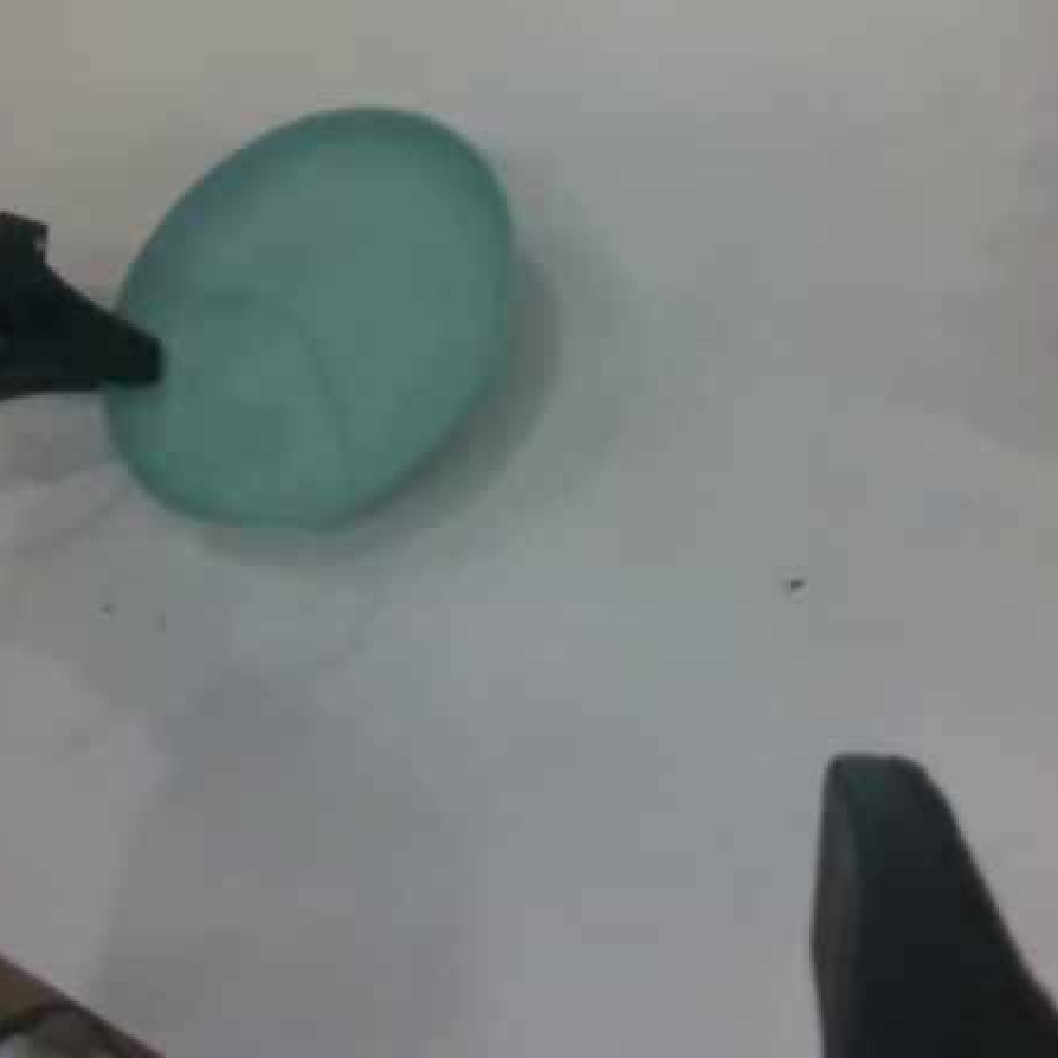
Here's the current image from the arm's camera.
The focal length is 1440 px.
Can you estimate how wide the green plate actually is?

21.0 cm

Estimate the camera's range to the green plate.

68.6 cm

